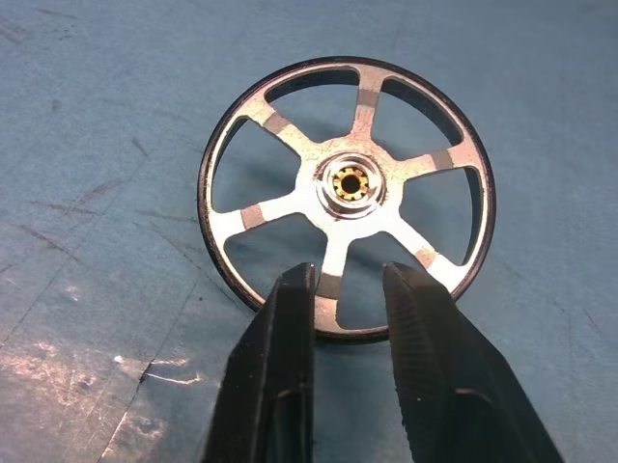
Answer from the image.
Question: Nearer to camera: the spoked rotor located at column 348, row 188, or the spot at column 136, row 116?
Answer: the spoked rotor located at column 348, row 188

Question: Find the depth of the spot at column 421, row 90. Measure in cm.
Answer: 10.5 cm

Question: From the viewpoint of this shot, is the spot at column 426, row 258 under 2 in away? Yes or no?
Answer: no

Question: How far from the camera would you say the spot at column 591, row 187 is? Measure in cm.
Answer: 17.3 cm

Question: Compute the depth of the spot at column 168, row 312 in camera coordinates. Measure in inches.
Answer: 4.7 in

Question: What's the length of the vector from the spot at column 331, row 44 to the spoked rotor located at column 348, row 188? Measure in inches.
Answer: 5.0 in

